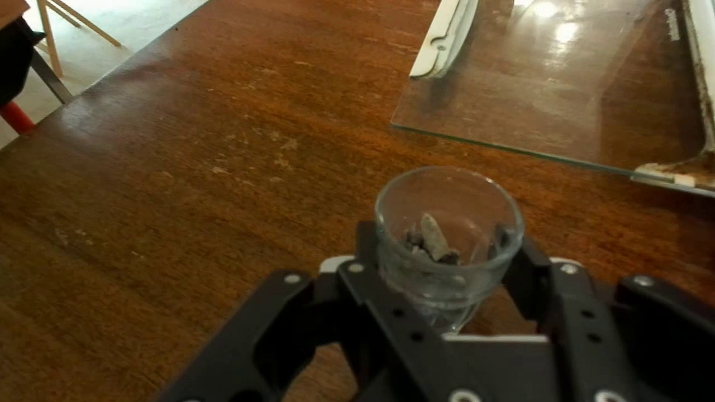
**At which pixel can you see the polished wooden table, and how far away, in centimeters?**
x=195, y=223, 24.3 centimeters

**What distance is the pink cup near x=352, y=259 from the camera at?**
I don't see any pink cup in this image.

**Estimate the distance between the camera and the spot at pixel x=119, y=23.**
203.0 centimeters or so.

